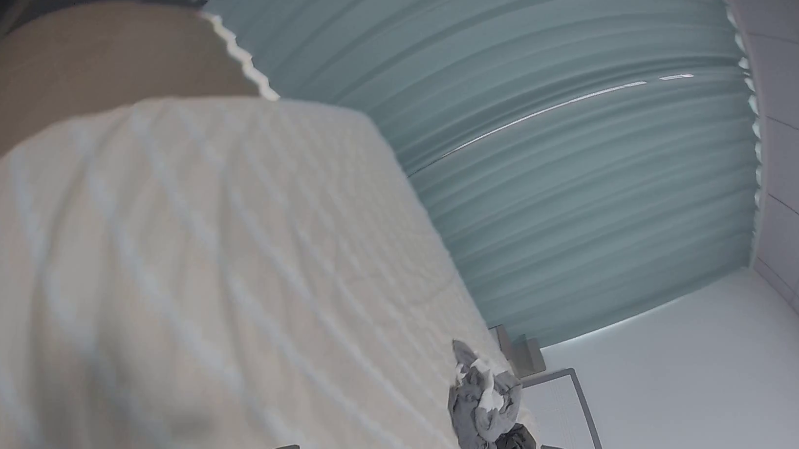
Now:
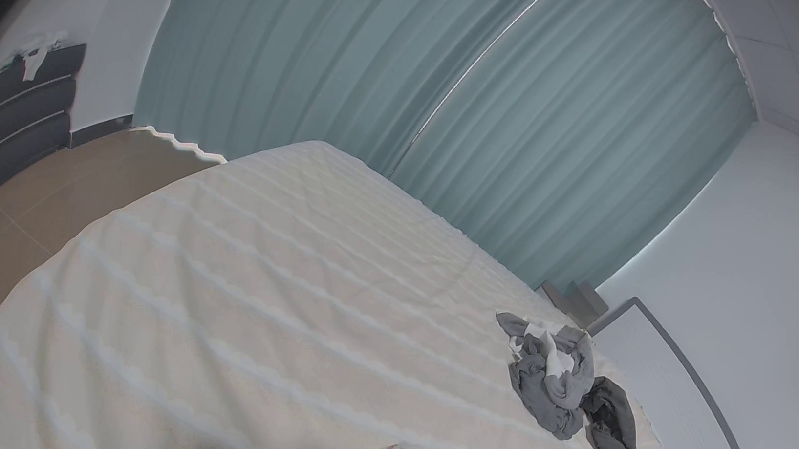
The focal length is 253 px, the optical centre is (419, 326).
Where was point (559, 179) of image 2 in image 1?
[551, 245]
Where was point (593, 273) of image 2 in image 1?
[544, 334]
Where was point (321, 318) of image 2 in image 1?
[324, 290]
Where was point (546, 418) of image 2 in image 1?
[466, 442]
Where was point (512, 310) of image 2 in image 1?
[467, 340]
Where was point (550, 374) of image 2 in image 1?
[482, 406]
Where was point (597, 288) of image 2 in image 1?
[542, 349]
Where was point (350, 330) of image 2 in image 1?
[343, 310]
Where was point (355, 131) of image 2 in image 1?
[398, 121]
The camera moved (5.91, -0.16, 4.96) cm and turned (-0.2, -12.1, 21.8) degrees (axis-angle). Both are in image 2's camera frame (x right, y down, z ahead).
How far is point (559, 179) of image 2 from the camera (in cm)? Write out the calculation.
Match in image 1: (551, 245)
Lens distortion: too large to triangulate
Depth by eye ≈ 119.9 cm
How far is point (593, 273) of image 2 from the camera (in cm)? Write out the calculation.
Match in image 1: (544, 334)
Lens distortion: too large to triangulate
Depth by eye ≈ 167.4 cm
